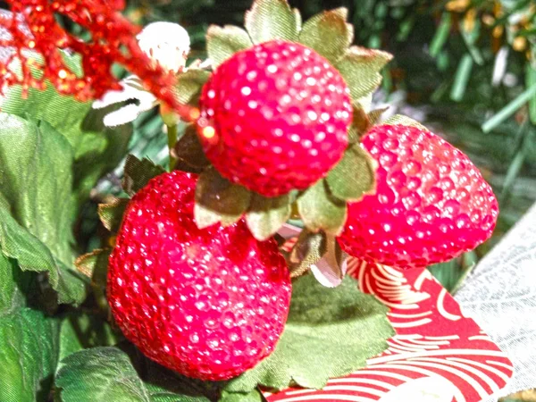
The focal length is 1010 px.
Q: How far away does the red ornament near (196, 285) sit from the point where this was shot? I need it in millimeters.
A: 141 millimeters.
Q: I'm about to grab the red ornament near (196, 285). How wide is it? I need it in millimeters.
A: About 29 millimeters.
